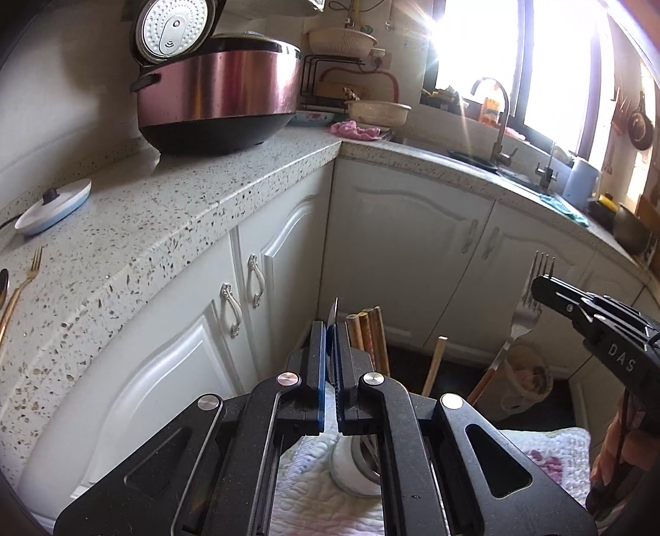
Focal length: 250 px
what depth is the white utensil jar @ (355, 470) at
(in cm) No need to be exact. Just the number. Answer: 18
How far from the camera would you say the chopsticks @ (369, 338) is in cm? No need to be exact. Just the number. Answer: 20
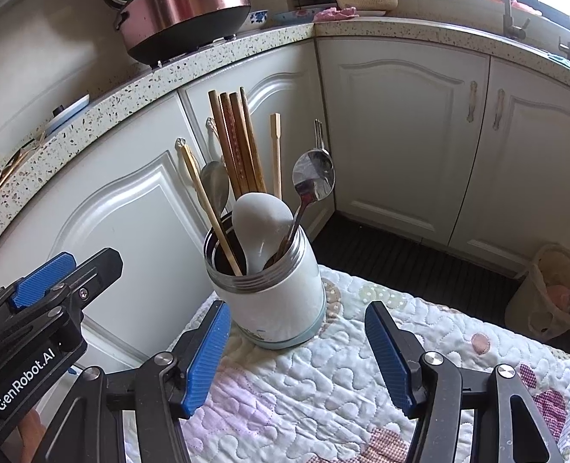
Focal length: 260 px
what depth is the white utensil holder @ (274, 299) at
(in cm) No need to be exact. Just the number. Answer: 20
How far from the camera would you say the quilted cloth @ (334, 398) is in cm? No need to be exact. Just the number. Answer: 22
